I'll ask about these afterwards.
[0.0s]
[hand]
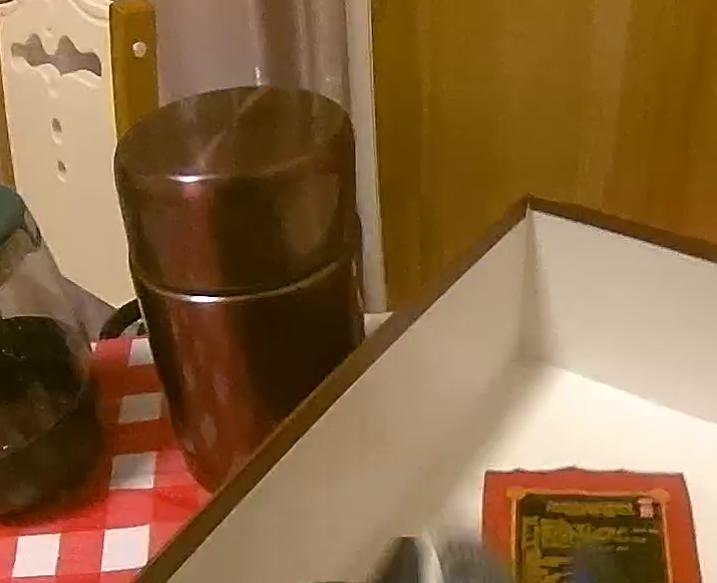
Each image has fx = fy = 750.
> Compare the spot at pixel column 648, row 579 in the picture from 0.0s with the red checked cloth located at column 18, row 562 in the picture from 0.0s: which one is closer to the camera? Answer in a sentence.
Between the red checked cloth located at column 18, row 562 in the picture from 0.0s and the spot at pixel column 648, row 579 in the picture from 0.0s, the nearer to the camera turns out to be the spot at pixel column 648, row 579 in the picture from 0.0s.
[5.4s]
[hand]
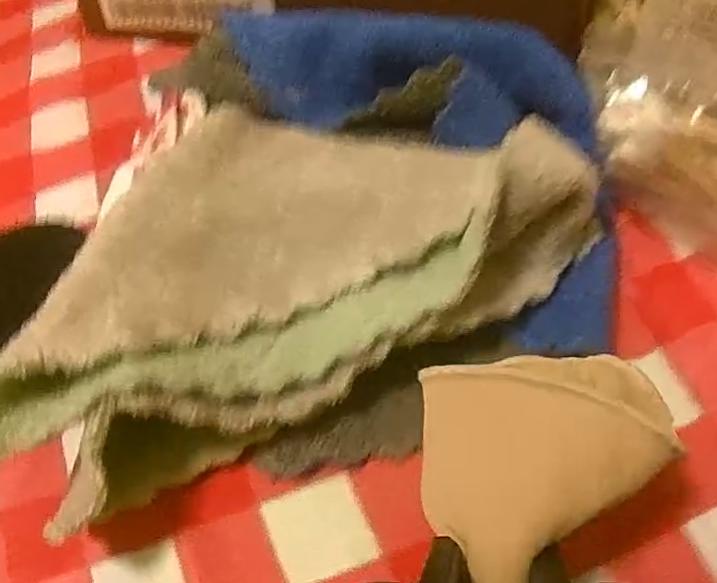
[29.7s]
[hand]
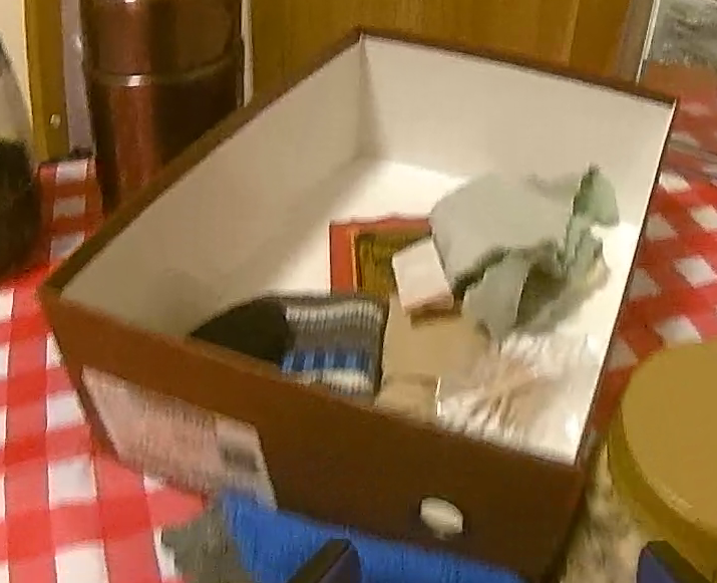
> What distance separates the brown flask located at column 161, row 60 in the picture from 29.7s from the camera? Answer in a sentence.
Judging by eye, the brown flask located at column 161, row 60 in the picture from 29.7s is 0.442 m from the camera.
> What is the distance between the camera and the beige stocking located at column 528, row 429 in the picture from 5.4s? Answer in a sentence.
The distance from the camera to the beige stocking located at column 528, row 429 in the picture from 5.4s is 0.150 m.
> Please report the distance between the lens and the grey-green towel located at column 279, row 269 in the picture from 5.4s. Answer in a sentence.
Looking through the camera, the grey-green towel located at column 279, row 269 in the picture from 5.4s is about 0.217 m away.
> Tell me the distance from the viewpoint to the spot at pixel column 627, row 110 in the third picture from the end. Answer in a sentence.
The spot at pixel column 627, row 110 in the third picture from the end sits 0.443 m from the camera.
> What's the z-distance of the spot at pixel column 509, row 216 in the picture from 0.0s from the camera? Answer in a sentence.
The range from the camera to the spot at pixel column 509, row 216 in the picture from 0.0s is 0.390 m.
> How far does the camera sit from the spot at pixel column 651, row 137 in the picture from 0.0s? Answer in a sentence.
The camera is separated from the spot at pixel column 651, row 137 in the picture from 0.0s by 0.454 m.
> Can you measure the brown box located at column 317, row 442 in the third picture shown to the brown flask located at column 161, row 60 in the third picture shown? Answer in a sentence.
Taking depth into account, the brown box located at column 317, row 442 in the third picture shown and the brown flask located at column 161, row 60 in the third picture shown are 0.276 m apart.
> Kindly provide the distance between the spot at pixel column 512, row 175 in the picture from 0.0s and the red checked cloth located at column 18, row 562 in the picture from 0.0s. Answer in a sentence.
The red checked cloth located at column 18, row 562 in the picture from 0.0s lies at a distance from the spot at pixel column 512, row 175 in the picture from 0.0s of about 0.374 m.
